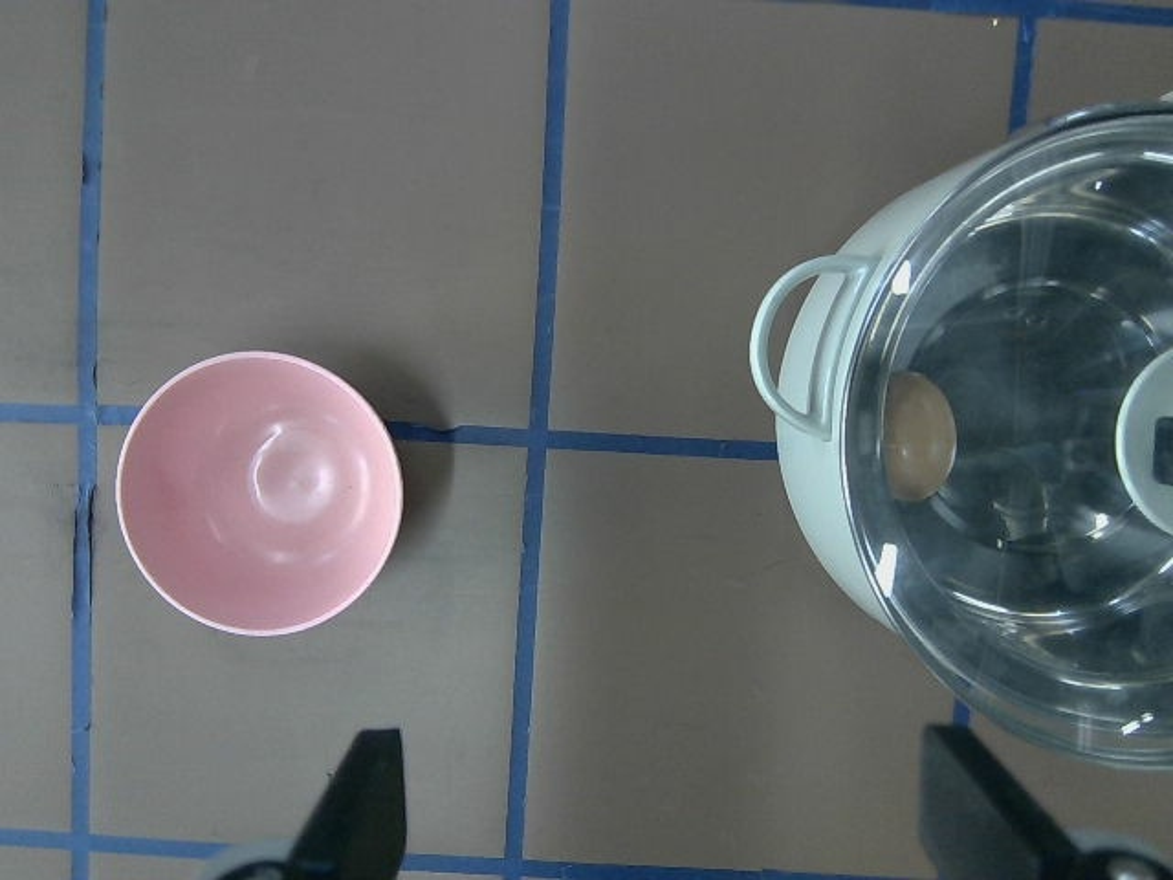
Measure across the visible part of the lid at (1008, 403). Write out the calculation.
True span ≈ 22.7 cm
Opposite edges: (1008, 147), (1008, 726)
Span in pixels = 726 - 147 = 579 px
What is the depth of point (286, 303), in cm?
45.0
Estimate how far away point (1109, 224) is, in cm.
37.8
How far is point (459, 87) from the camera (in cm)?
44.2
